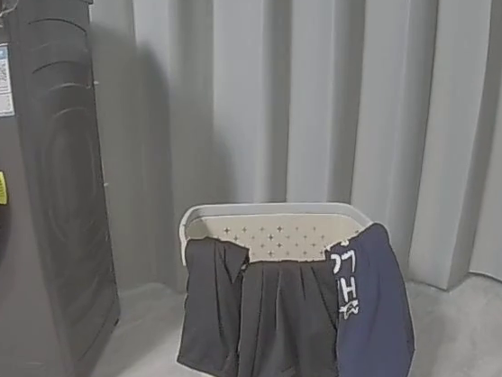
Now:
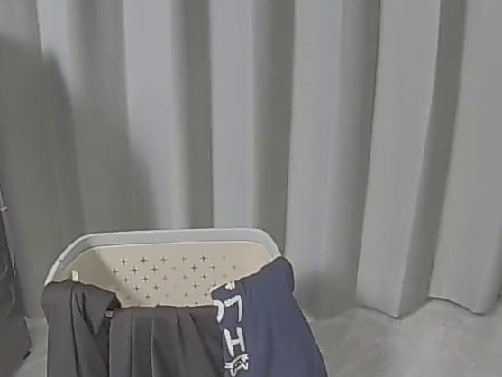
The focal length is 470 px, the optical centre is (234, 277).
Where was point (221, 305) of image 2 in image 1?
[338, 258]
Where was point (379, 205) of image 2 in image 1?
[432, 189]
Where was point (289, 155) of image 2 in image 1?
[356, 144]
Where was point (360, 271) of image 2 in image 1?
[413, 249]
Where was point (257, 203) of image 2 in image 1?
[330, 185]
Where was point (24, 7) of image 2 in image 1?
[122, 2]
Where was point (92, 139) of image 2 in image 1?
[185, 124]
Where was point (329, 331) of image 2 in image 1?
hidden
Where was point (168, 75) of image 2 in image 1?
[259, 69]
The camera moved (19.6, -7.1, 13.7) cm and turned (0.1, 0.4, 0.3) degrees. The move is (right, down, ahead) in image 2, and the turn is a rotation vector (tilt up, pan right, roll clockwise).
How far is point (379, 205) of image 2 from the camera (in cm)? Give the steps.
Match in image 1: (432, 189)
Lens distortion: too large to triangulate
Estimated depth ≈ 116.0 cm
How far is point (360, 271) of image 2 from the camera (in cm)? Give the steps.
Match in image 1: (413, 249)
Lens distortion: too large to triangulate
Estimated depth ≈ 126.2 cm
